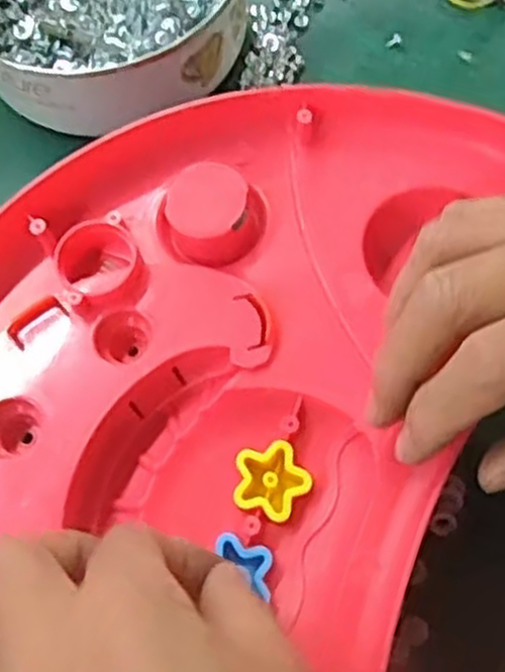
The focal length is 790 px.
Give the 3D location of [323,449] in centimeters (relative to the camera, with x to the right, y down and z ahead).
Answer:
(2.5, 4.0, 28.5)

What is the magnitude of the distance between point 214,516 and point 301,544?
0.104ft

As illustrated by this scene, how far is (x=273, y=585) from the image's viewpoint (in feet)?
0.906

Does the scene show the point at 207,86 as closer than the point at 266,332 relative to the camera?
No

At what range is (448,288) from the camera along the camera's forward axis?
229 millimetres

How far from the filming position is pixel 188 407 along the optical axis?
0.998 ft

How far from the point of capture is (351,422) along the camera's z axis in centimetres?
28.1

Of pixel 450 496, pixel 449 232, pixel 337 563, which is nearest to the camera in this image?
pixel 449 232

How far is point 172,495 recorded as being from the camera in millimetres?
285

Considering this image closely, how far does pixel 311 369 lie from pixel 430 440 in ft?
0.209

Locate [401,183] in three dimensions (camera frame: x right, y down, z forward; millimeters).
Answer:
(60, -61, 313)

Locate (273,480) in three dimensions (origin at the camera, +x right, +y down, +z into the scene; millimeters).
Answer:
(7, 51, 284)

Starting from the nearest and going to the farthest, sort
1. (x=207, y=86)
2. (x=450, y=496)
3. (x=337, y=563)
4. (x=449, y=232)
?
(x=449, y=232), (x=337, y=563), (x=450, y=496), (x=207, y=86)

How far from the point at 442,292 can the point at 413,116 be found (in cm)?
10.7

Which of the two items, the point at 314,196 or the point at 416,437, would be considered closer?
the point at 416,437

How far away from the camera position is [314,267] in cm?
30.3

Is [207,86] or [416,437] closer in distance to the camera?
[416,437]

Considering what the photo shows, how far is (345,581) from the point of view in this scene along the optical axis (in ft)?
0.877

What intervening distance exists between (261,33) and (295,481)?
22.3cm

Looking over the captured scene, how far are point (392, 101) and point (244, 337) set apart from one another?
4.36 inches

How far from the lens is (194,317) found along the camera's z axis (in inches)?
11.67

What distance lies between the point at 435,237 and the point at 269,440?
0.097m

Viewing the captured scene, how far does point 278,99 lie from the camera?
1.014 ft
